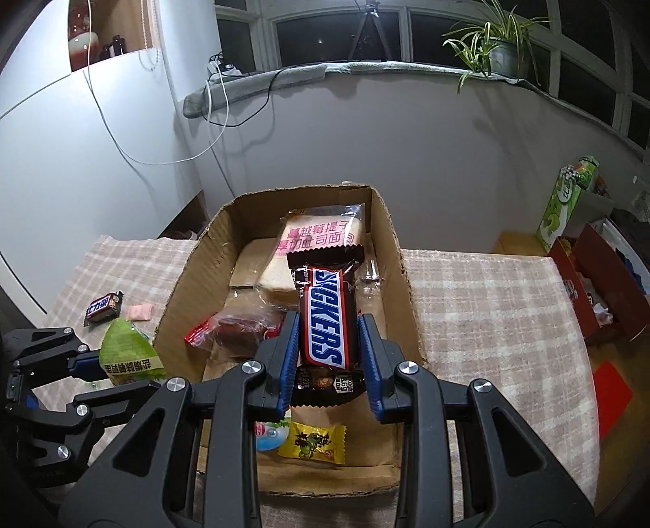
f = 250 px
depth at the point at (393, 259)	186 mm.
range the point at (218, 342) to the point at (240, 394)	131 mm.
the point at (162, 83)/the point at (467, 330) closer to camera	The point at (467, 330).
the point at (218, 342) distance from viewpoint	178 mm.
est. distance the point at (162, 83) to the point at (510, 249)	1082 mm.
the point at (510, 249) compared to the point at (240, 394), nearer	The point at (240, 394).
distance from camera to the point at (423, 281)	230 mm.
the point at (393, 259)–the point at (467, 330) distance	93 mm.
